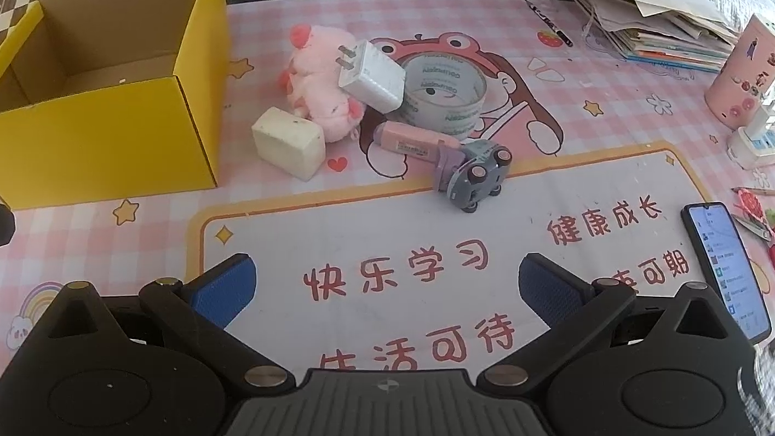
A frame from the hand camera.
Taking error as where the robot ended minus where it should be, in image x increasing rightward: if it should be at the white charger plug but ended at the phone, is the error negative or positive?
Positive

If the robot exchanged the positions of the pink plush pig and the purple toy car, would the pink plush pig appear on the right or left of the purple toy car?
Right

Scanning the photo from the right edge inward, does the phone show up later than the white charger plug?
No

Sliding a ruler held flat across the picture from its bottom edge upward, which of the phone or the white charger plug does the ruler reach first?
The phone

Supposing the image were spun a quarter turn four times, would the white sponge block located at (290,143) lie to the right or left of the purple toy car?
Left

